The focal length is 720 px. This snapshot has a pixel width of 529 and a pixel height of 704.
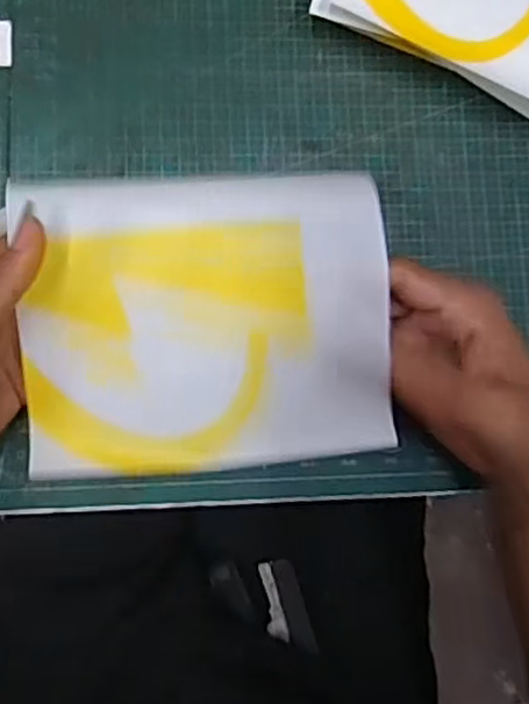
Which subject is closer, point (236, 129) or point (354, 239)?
point (354, 239)

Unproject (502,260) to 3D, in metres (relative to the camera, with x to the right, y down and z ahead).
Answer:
(0.140, -0.057, 0.442)

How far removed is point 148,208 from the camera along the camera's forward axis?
33.4 cm

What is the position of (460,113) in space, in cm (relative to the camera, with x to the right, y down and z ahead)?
(11.9, -14.7, 43.7)

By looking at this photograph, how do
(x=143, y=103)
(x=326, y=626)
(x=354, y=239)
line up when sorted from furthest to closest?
(x=326, y=626) > (x=143, y=103) > (x=354, y=239)

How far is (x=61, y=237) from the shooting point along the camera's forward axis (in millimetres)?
323

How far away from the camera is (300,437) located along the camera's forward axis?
1.171ft

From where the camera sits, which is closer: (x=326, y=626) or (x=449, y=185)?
(x=449, y=185)

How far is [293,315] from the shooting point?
1.132 ft

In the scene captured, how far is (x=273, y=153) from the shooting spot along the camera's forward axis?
0.41m

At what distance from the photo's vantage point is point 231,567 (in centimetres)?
52.4

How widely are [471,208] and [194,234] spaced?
18.9cm

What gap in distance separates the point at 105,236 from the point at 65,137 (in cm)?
10.0

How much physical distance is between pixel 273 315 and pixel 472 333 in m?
0.09

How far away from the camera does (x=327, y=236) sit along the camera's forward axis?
0.34 meters

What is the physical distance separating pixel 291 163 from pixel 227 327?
0.414ft

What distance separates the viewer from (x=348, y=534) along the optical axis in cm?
53.4

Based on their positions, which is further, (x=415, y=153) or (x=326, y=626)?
(x=326, y=626)

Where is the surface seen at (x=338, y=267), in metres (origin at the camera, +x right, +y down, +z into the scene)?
(0.034, -0.041, 0.343)

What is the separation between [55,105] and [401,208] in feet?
0.69

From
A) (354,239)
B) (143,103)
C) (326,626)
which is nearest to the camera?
(354,239)

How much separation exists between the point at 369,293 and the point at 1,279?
6.61 inches

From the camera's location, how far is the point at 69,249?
325 millimetres
